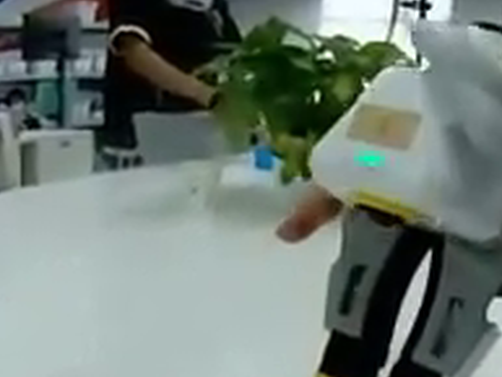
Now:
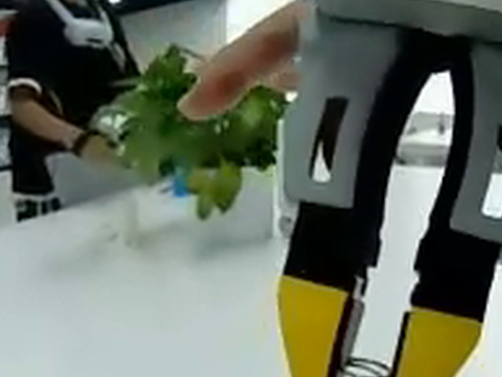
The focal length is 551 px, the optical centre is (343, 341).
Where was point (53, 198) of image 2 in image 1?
[135, 155]
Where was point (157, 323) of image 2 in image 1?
[230, 269]
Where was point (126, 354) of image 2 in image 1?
[197, 291]
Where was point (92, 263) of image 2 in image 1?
[170, 214]
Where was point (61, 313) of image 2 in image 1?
[136, 250]
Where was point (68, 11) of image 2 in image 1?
out of view
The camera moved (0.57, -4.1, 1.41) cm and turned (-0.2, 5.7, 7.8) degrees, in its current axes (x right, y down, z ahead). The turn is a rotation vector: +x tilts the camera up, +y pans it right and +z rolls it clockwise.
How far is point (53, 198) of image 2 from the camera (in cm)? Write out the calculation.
Match in image 1: (135, 155)
Lens distortion: too large to triangulate
Depth: about 133.5 cm
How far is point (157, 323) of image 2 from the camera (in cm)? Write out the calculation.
Match in image 1: (230, 269)
Lens distortion: too large to triangulate
Depth: about 57.2 cm
